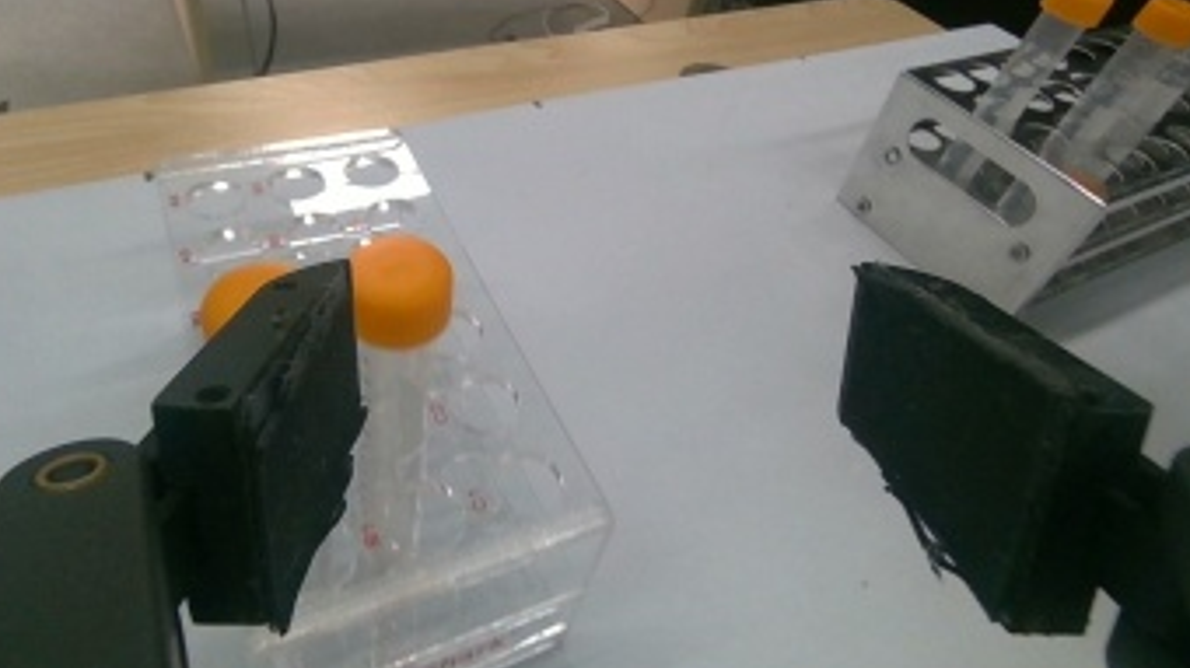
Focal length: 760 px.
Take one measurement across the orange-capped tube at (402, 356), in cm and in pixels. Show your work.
Physical size ~ 6.7 cm
Edge pixels: (401, 236), (406, 557)
Size in the image = sqrt((406 - 401)**2 + (557 - 236)**2) = 321 px
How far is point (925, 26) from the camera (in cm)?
60.5
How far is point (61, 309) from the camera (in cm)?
28.1
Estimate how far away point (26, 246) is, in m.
0.301
